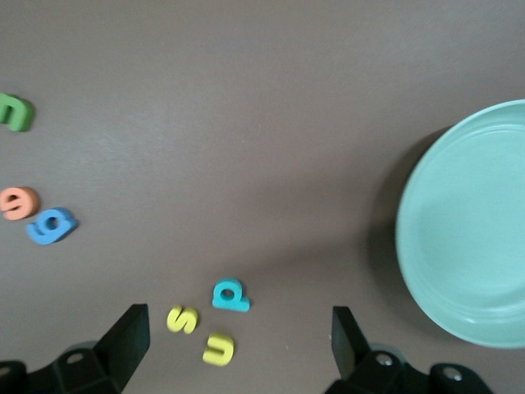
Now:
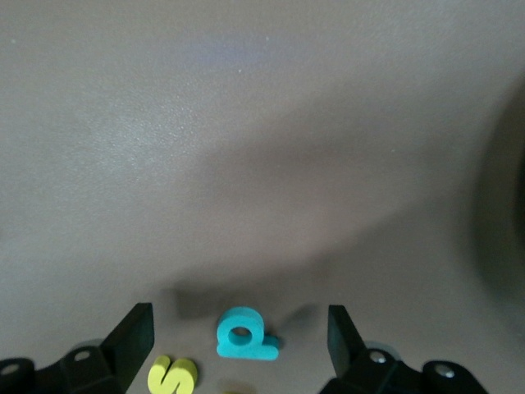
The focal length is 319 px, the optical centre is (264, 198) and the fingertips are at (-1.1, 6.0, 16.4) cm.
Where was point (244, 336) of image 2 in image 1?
[229, 295]
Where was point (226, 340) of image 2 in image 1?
[218, 297]
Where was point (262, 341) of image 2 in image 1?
[240, 299]
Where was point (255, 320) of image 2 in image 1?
[237, 285]
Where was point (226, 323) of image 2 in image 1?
[219, 286]
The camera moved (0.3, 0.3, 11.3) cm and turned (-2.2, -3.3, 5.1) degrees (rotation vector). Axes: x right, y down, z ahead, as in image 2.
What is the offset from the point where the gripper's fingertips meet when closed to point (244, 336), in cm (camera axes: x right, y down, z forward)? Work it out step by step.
In image 1: (229, 295)
Lens distortion: small
Without the rotation = (229, 295) rotated by (2.2, 3.3, -5.1) degrees = (256, 283)
Parallax in y = 283 - 336 = -53 px
Pixels from centre = 283 - 198 = 85 px
Depth = (focal length * move down - pixels from centre * move ahead) / parallax = (319 * 0.3 - 85 * 11.3) / (-53) = (95.7 - 960.5) / (-53) = -864.8 / (-53) = 16.3 cm
Right of the camera = (x - centre x) * depth / focal length = (244 - 264) * 16.3 / 319 = -1.0 cm
Down from the camera = (y - centre y) * depth / focal length = (336 - 198) * 16.3 / 319 = 7.1 cm
From the fingertips = (right, down, depth) - fingertips = (-1.0, 7.1, 16.3) - (-1.1, 6.0, 16.4) = (0.1, 1.1, -0.1) cm
If I closed now, would that point be between the fingertips? maybe
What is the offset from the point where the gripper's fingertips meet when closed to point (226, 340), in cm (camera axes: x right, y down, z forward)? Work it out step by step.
In image 1: (218, 297)
Lens distortion: small
Without the rotation = (218, 297) rotated by (2.2, 3.3, -5.1) degrees = (245, 286)
Parallax in y = 286 - 340 = -54 px
Pixels from centre = 286 - 198 = 88 px
Depth = (focal length * move down - pixels from centre * move ahead) / parallax = (319 * 0.3 - 88 * 11.3) / (-54) = (95.7 - 994.4) / (-54) = -898.7 / (-54) = 16.6 cm
Right of the camera = (x - centre x) * depth / focal length = (226 - 264) * 16.6 / 319 = -2.0 cm
Down from the camera = (y - centre y) * depth / focal length = (340 - 198) * 16.6 / 319 = 7.4 cm
From the fingertips = (right, down, depth) - fingertips = (-2.0, 7.4, 16.6) - (-1.1, 6.0, 16.4) = (-0.9, 1.4, 0.2) cm
If I closed now, would that point be between the fingertips? maybe
